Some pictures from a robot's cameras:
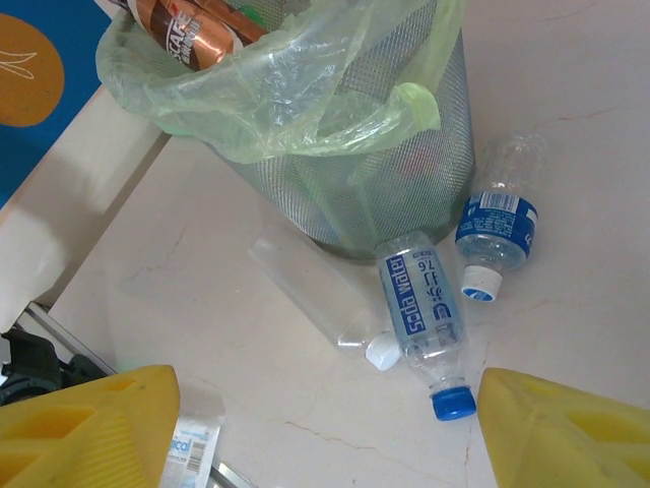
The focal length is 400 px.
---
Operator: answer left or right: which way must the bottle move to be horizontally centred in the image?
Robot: left
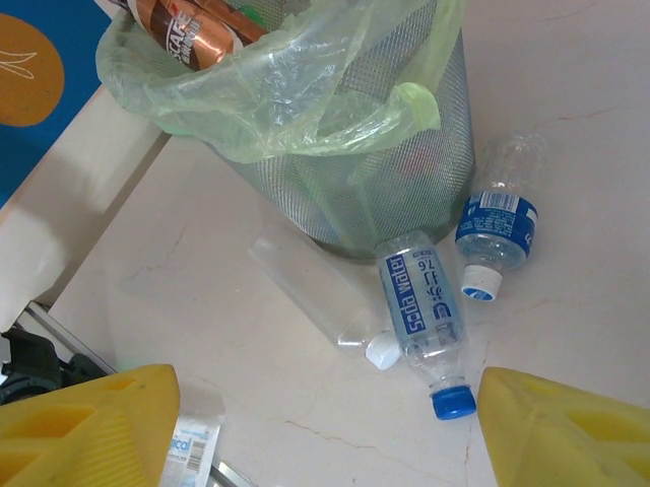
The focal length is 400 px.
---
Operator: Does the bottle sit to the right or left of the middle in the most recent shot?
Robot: right
